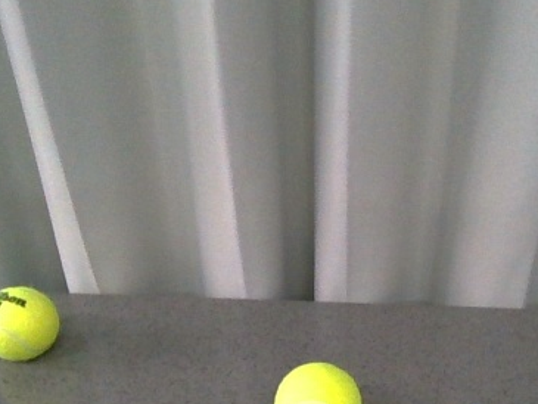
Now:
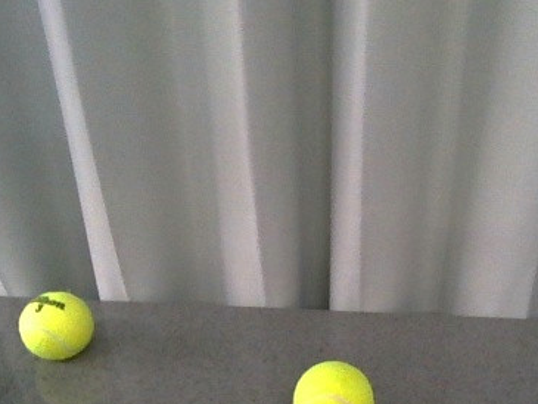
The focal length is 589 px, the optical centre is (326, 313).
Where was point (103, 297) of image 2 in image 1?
[72, 289]
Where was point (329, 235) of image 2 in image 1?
[313, 221]
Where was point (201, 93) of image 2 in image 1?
[171, 68]
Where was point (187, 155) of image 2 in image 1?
[158, 136]
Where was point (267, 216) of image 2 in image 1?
[246, 202]
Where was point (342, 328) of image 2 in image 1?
[328, 320]
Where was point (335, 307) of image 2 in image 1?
[320, 297]
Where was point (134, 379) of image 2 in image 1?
[104, 381]
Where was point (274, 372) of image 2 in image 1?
[255, 371]
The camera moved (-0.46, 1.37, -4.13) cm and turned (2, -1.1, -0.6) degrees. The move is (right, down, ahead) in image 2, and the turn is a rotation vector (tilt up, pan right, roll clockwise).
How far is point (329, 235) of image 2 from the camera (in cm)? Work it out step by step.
Match in image 1: (313, 221)
Lens distortion: small
With the camera's turn undone = (313, 221) rotated by (-2, 1.1, 0.6) degrees = (325, 242)
Parallax in y = 242 − 235 = 7 px, too small to triangulate
Depth ≈ 67.8 cm
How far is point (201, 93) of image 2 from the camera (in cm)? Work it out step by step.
Match in image 1: (171, 68)
Lens distortion: small
With the camera's turn undone = (171, 68) rotated by (-2, 1.1, 0.6) degrees = (187, 91)
Parallax in x = 187 − 201 = -14 px
Pixels from centre = 187 − 326 = -139 px
Depth = (focal length × move right − pixels from centre × move ahead) / parallax = (589 × (-0.46) − (-139) × (-4.13)) / (-14) = (-270.94 − 574.07) / (-14) = -845.01 / (-14) = 60.4 cm
